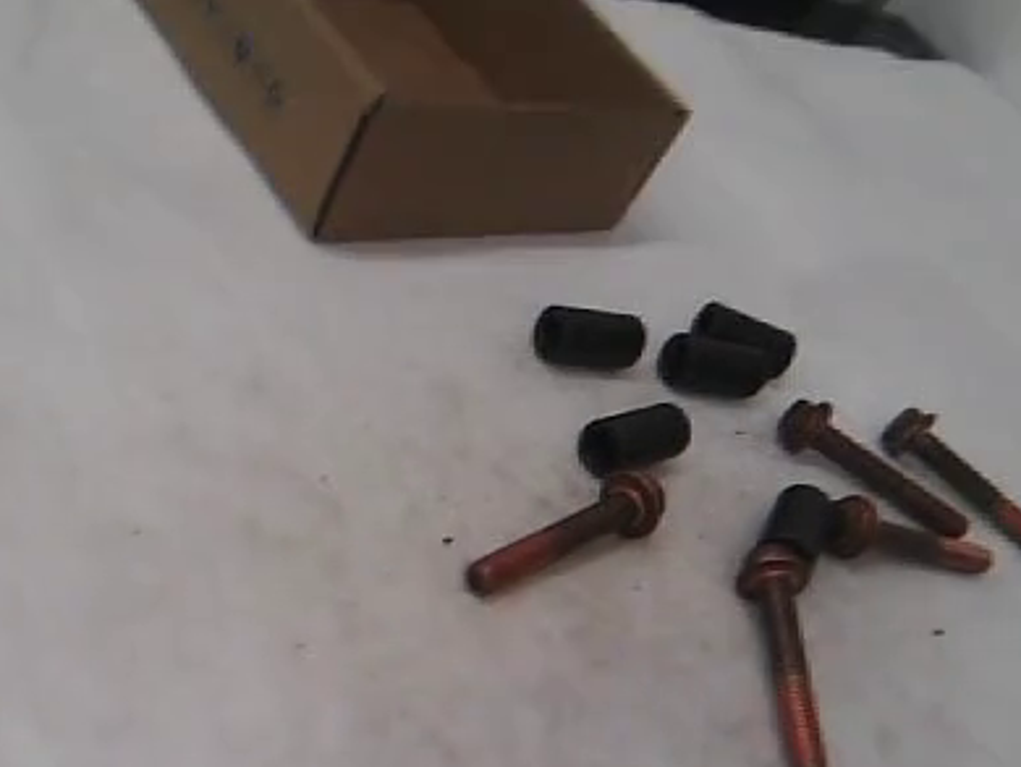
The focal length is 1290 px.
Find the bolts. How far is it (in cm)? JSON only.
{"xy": [569, 543], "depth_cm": 35.1}
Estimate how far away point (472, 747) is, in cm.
29.6
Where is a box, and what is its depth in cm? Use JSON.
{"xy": [414, 108], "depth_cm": 38.0}
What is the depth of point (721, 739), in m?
0.33
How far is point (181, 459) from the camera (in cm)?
31.9
